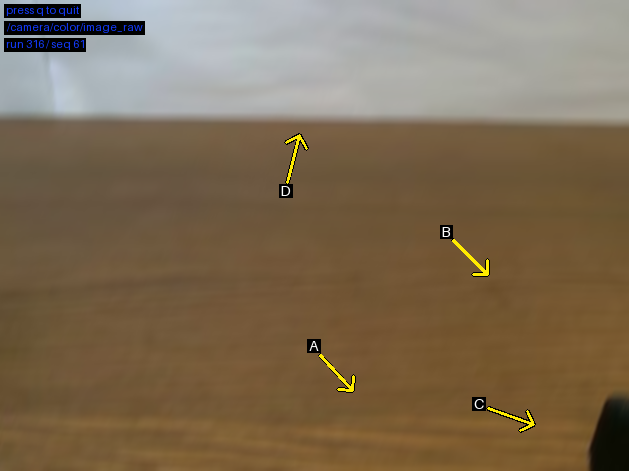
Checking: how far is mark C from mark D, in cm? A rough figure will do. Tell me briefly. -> Looks like 36 cm.
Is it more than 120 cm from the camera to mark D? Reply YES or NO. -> NO.
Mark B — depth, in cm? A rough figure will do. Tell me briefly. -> I'd estimate 43 cm.
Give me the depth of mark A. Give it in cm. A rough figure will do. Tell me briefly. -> It's 33 cm away.
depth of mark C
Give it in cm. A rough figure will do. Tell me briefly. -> I'd estimate 32 cm.
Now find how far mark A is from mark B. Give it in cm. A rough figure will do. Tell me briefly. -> About 15 cm.
